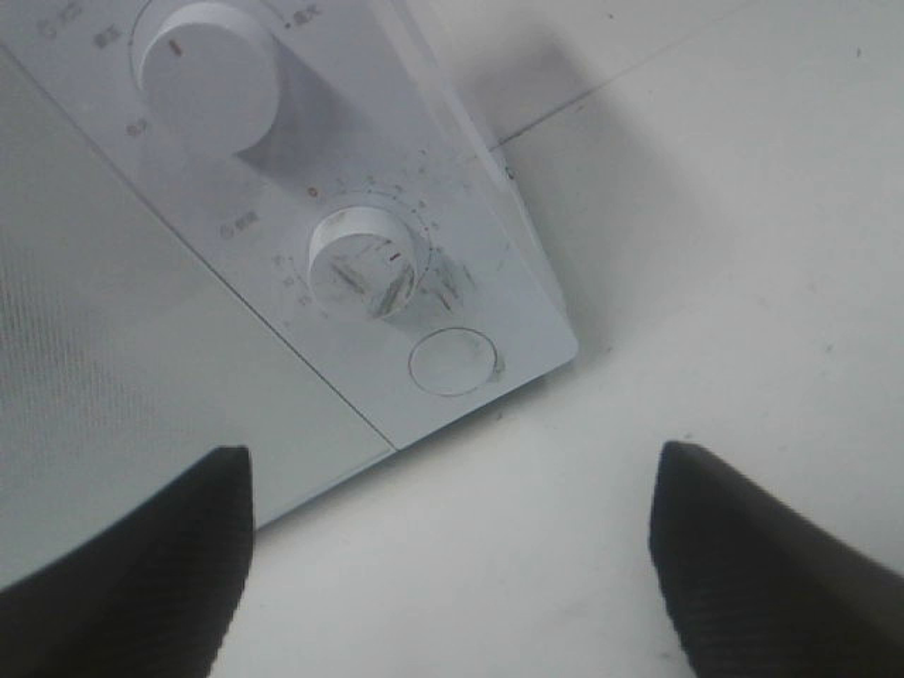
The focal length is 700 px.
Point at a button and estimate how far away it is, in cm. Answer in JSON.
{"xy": [452, 360], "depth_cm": 28.1}
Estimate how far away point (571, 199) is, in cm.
40.3
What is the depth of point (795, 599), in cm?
7.8
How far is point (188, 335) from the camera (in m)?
0.260
